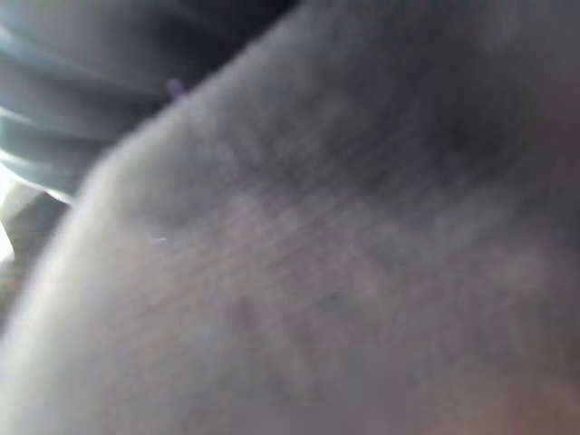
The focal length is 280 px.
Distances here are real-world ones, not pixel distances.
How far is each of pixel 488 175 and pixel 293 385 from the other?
2.52 inches

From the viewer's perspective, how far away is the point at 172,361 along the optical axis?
6.7cm

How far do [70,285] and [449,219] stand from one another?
0.332 ft

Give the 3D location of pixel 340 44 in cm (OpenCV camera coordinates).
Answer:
(1.7, -5.0, 7.8)

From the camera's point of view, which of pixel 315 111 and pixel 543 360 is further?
pixel 315 111

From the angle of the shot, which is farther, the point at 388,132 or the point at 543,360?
the point at 388,132

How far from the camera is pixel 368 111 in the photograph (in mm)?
73

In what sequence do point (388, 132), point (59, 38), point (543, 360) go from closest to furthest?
point (543, 360) → point (388, 132) → point (59, 38)

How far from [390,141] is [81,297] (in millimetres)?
93

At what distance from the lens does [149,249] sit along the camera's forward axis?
81 millimetres

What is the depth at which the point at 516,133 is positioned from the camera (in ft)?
0.202

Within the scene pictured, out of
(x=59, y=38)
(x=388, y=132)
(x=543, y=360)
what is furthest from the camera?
(x=59, y=38)

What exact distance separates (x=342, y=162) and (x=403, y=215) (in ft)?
0.065

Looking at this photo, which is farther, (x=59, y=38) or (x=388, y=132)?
(x=59, y=38)

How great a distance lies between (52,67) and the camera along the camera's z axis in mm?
103

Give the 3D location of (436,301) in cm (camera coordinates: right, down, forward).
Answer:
(3.4, 1.5, 6.0)

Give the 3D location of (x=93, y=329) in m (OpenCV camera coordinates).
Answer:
(-0.048, 0.026, 0.076)

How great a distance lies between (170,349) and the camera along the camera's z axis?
0.068 meters

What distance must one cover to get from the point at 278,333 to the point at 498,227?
52mm

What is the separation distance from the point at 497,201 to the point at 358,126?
35 mm

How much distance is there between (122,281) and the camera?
0.080 metres

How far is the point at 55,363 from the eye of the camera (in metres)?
0.074

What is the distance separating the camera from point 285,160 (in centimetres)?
7.7
